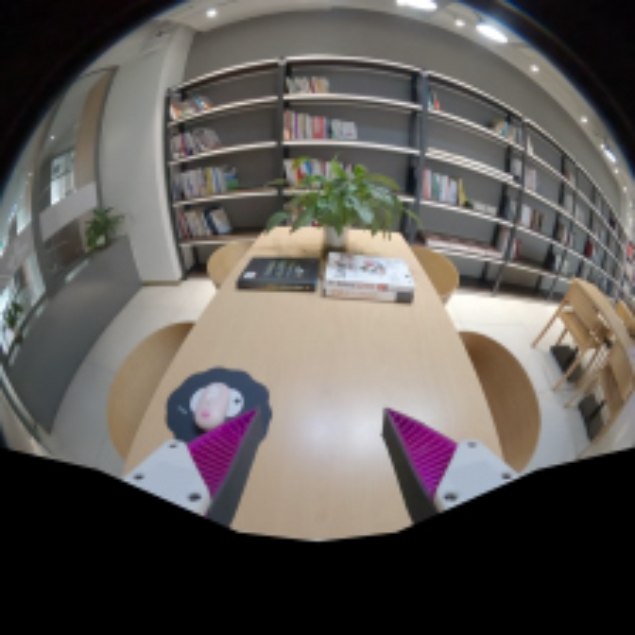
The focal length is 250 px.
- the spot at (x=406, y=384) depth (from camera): 0.47 m.
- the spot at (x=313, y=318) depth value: 0.64 m.
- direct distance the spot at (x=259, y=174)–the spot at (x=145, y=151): 1.20 m.
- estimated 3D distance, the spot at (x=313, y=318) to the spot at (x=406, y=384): 0.29 m.
